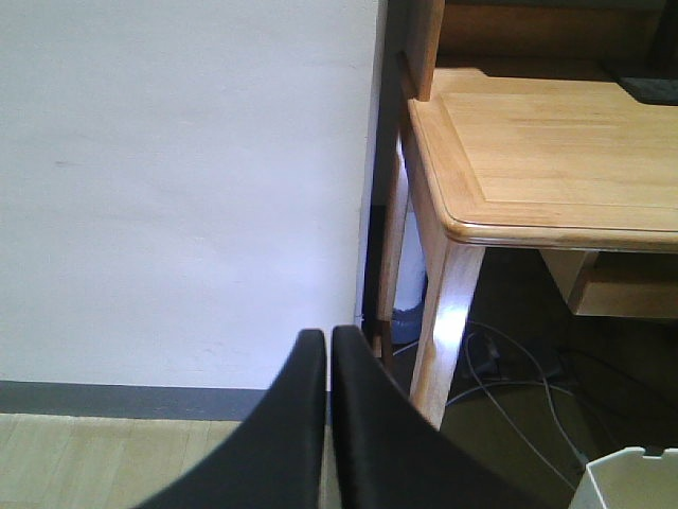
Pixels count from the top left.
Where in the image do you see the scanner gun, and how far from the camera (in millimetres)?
I can't spot any scanner gun.
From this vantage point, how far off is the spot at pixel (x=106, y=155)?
About 786 mm.
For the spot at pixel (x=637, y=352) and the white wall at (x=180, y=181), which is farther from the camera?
The spot at pixel (x=637, y=352).
